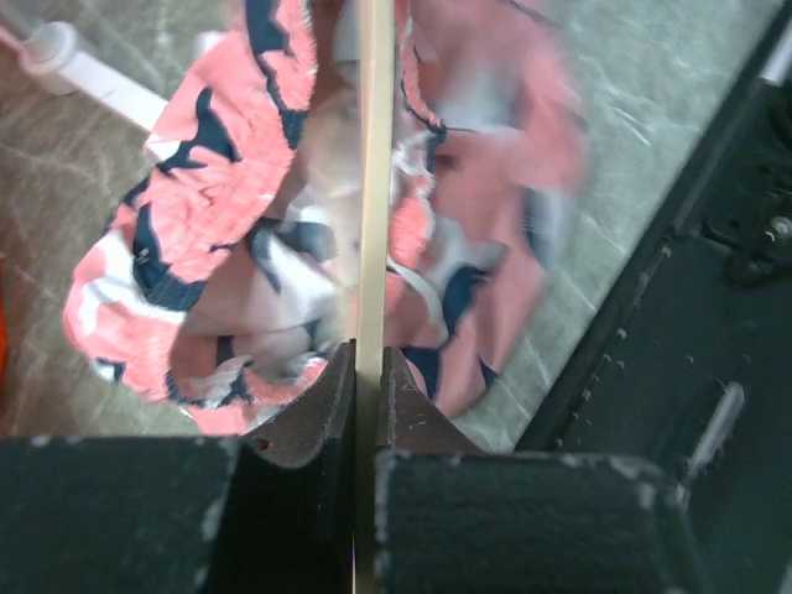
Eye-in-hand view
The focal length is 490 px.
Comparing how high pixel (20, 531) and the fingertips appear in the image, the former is lower.
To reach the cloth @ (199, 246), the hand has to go left.
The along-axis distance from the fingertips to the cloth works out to 79 mm.
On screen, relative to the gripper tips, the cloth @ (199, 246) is higher.
